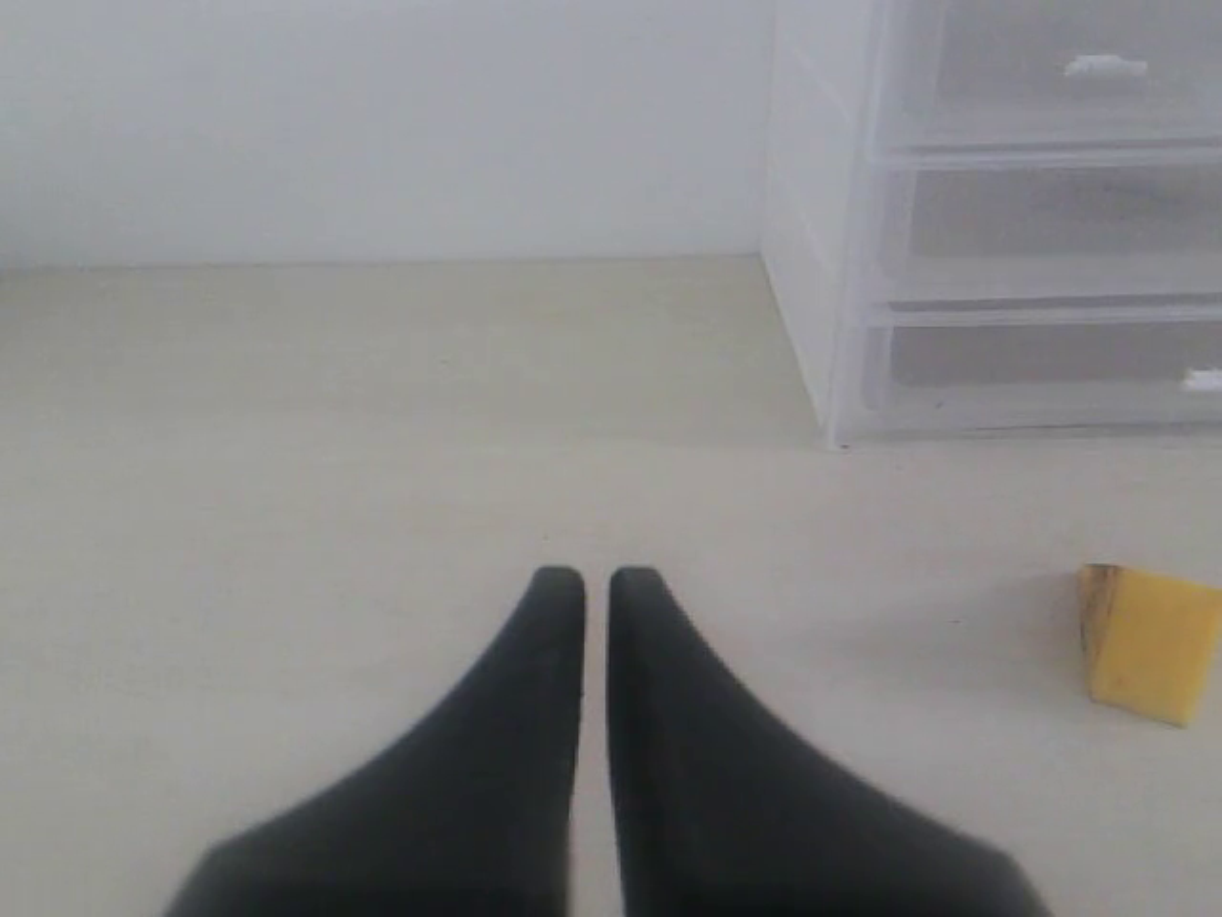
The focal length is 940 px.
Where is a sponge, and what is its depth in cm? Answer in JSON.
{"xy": [1146, 640], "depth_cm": 32.6}
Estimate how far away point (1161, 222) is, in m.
0.429
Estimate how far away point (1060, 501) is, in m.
0.435
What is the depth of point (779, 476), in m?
0.459
